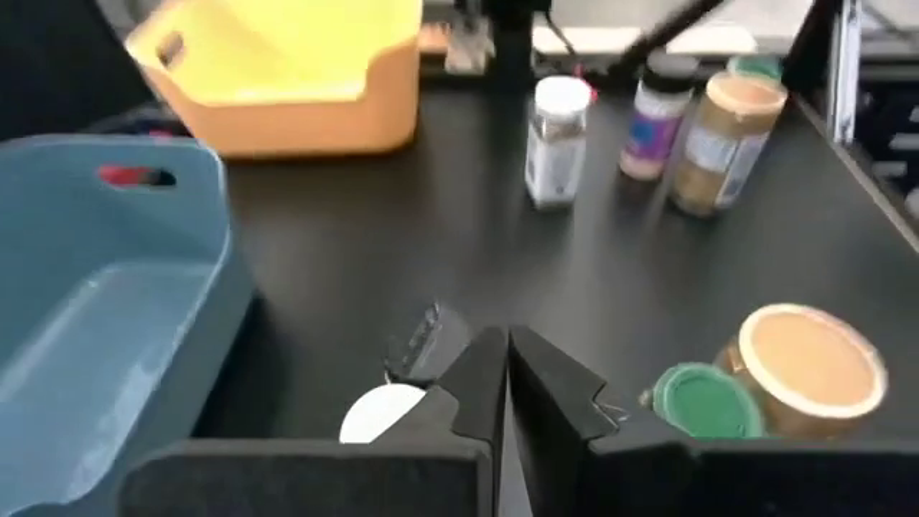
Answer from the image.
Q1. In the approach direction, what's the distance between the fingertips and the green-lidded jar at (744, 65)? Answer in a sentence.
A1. Looking down the gripper's axis, the fingertips are behind the green-lidded jar at (744, 65) by 350 millimeters.

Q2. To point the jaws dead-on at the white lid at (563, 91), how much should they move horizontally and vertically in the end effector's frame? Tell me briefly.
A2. Go 72 millimeters right and 58 millimeters up.

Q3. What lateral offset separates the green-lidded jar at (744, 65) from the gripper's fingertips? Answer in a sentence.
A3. The lateral move that lines the hand up with the green-lidded jar at (744, 65) is 239 millimeters right.

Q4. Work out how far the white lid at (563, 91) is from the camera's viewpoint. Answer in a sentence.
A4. The white lid at (563, 91) appears at a camera distance of 387 millimeters.

